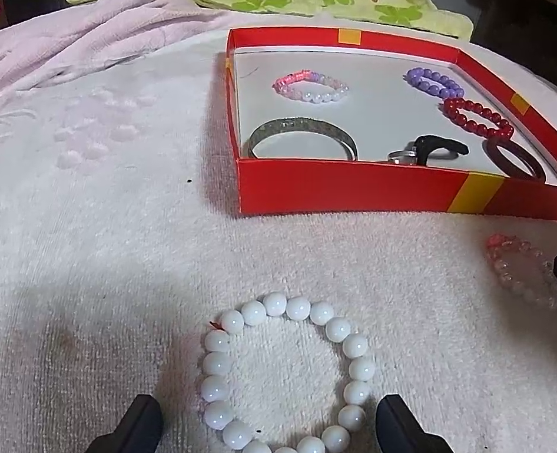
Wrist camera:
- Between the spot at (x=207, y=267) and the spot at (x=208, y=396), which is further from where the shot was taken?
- the spot at (x=207, y=267)
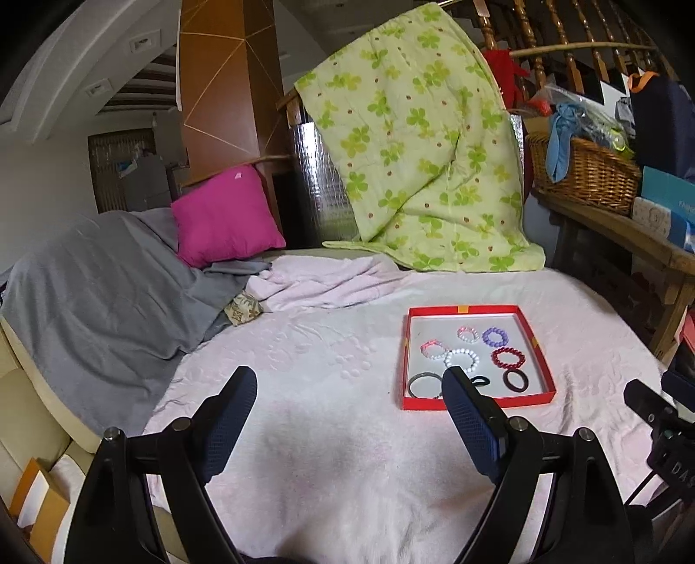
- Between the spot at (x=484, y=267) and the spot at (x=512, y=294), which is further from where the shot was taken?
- the spot at (x=484, y=267)
